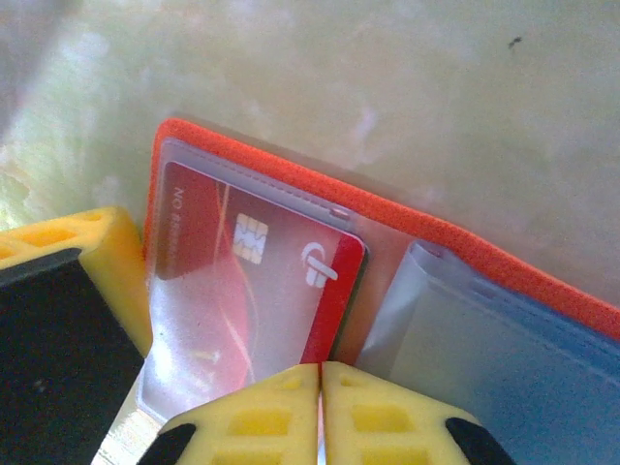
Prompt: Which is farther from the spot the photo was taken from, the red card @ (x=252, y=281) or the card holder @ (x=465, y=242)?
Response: The red card.

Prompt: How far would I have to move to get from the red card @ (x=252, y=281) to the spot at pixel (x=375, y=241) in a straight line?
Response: 3.5 centimeters.

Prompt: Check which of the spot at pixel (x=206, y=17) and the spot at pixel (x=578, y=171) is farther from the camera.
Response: The spot at pixel (x=206, y=17).

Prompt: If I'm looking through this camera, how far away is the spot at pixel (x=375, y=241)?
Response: 8.0 centimeters.

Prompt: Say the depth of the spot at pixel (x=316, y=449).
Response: 6.1 centimeters.

